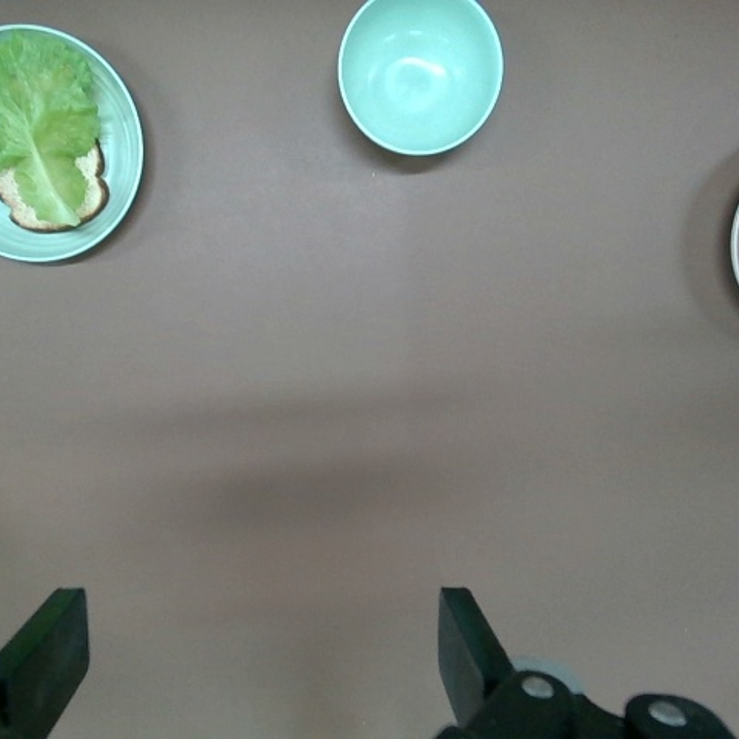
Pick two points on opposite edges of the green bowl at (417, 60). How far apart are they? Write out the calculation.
Physical size ≈ 13.5 cm
Edges: (339, 77), (501, 77)
Size in pixels = 501 - 339 = 162 px
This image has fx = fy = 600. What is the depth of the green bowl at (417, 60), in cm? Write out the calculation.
Distance from the camera = focal length * physical size / size in pixels = 600 * 13.5 / 162 = 50.0 cm
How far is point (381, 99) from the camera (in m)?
0.53
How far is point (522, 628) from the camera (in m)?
0.62
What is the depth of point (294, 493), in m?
0.59
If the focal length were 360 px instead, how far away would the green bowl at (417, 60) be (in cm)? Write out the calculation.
Distance from the camera = focal length * physical size / size in pixels = 360 * 13.5 / 162 = 30.0 cm
